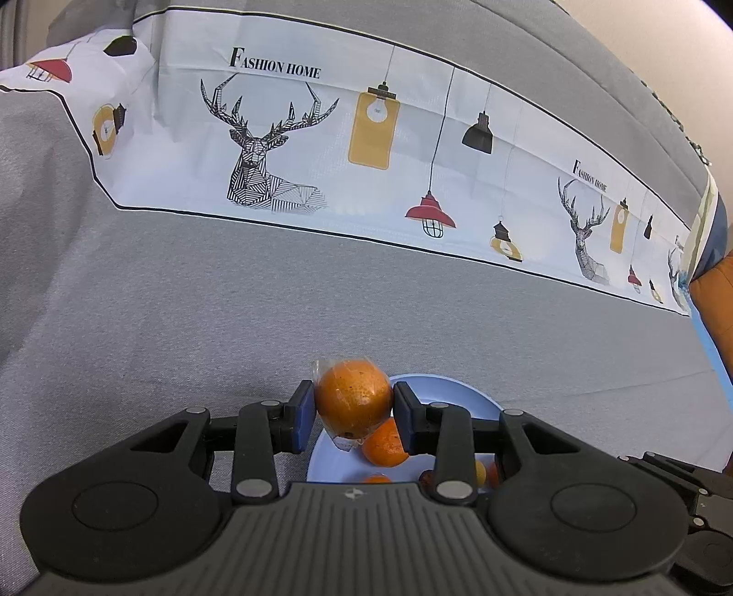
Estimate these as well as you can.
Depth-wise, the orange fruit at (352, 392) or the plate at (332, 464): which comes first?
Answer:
Going with the orange fruit.
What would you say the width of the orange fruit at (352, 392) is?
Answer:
3cm
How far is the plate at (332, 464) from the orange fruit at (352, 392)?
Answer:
Best guess: 11cm.
